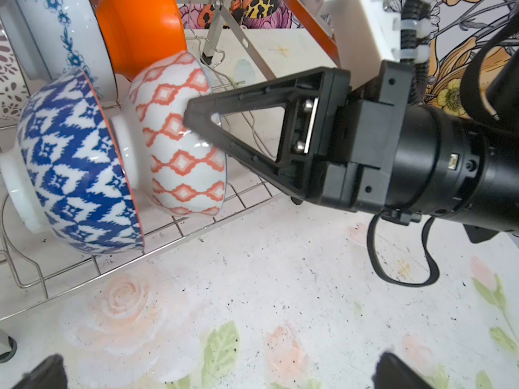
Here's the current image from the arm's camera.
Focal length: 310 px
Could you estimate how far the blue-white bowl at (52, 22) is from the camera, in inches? Roughly 8.2 in
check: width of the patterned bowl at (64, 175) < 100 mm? Yes
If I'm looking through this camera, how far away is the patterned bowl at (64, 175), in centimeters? Roughly 15.3 cm
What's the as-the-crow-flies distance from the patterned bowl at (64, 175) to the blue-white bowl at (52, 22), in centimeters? Roughly 11.7 cm
